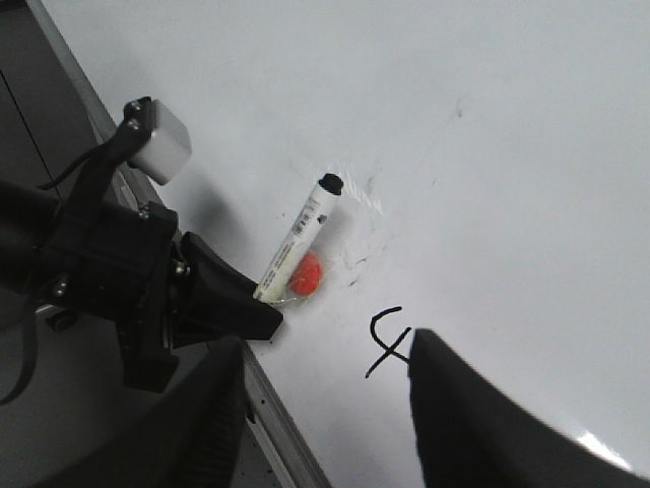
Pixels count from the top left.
From where this photo was taken, how far away is the surface at (347, 185)? (in centimeters) Reply in plain English. The depth is 34.0 centimetres.
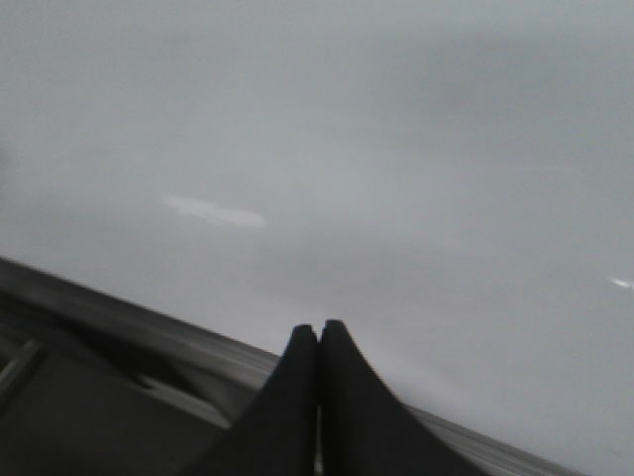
From where this photo was taken, how far away is the surface at (574, 326)? (in centimeters) Reply in plain English. The depth is 17.2 centimetres.
